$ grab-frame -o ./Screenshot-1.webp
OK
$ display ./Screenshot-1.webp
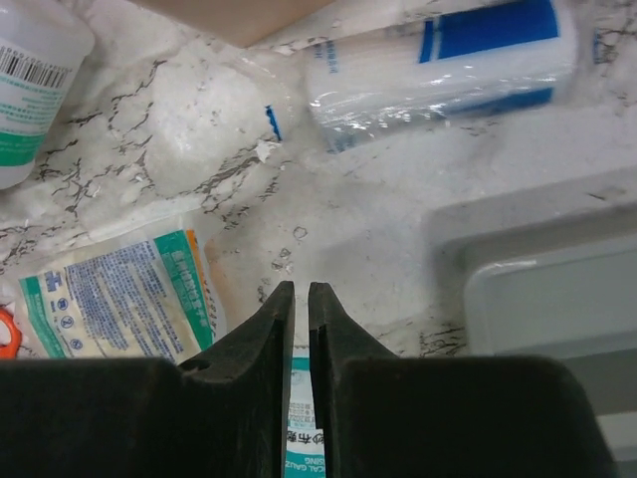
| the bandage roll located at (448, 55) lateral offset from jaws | right by 45 mm |
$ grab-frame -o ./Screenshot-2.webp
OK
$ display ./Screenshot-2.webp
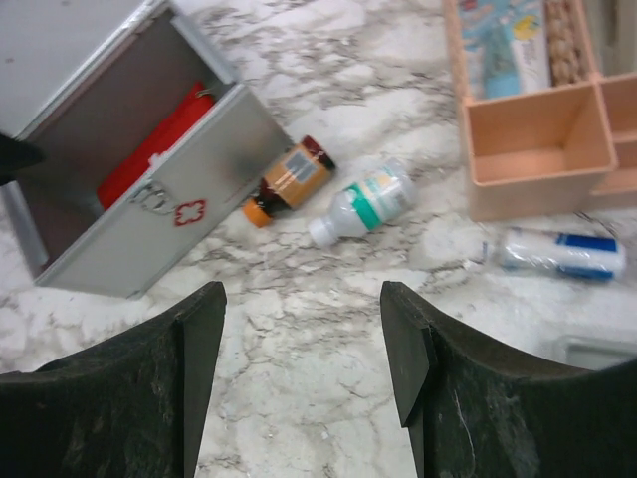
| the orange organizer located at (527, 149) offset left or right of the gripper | right by 189 mm |
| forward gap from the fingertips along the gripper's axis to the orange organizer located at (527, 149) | 192 mm |
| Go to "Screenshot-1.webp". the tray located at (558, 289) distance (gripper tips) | 110 mm |
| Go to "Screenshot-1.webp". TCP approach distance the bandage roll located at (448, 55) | 33 mm |
